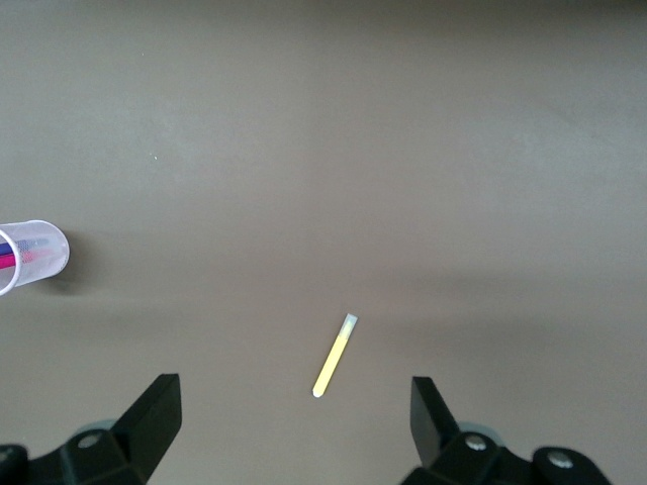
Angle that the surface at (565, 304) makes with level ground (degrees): 0
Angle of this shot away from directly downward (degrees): 6
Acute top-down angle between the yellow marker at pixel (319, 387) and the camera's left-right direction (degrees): 66
